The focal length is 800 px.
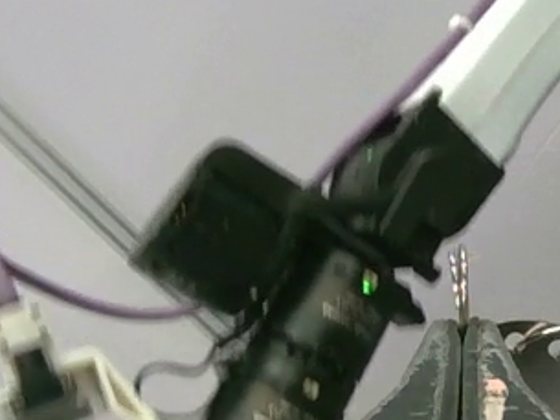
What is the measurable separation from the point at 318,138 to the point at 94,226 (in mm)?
349

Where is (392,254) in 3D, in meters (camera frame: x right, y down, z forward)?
(0.053, 0.021, 0.371)

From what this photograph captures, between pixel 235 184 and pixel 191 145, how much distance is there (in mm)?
695

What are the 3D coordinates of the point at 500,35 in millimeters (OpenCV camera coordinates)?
(115, -92, 406)

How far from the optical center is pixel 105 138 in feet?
3.579

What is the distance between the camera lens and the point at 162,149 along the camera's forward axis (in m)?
1.063

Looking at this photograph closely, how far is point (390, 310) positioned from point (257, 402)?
78mm

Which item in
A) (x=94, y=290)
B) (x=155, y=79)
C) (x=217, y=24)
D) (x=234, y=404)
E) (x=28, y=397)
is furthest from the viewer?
(x=94, y=290)

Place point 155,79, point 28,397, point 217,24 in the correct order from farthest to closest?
point 155,79 > point 217,24 > point 28,397

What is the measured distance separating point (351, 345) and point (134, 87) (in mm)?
733

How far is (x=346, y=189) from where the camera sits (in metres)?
0.394

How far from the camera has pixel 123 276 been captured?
1128mm

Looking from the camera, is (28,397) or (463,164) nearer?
(28,397)

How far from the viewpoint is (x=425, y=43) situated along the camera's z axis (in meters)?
0.864

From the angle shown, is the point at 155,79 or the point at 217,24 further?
the point at 155,79

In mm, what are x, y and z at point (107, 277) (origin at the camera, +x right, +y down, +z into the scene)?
(-215, 90, 1109)

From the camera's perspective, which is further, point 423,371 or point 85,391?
point 85,391

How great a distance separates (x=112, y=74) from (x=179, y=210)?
719 mm

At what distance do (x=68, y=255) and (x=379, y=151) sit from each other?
777 mm

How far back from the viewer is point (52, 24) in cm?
103.4

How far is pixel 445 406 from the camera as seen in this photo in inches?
3.96

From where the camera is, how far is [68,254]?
3.585 feet

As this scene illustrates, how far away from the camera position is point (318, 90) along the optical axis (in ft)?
3.093
